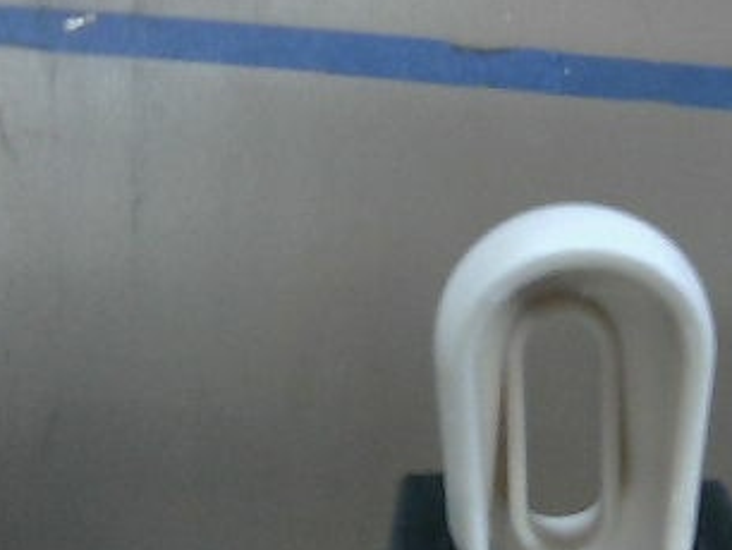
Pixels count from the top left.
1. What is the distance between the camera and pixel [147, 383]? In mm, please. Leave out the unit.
267
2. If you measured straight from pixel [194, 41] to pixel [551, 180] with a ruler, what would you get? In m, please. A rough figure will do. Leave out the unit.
0.09
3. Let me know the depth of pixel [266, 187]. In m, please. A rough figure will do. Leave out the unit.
0.26
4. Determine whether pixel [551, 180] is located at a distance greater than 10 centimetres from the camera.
Yes
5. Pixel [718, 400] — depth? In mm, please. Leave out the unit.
252
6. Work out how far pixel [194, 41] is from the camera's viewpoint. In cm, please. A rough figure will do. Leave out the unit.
26
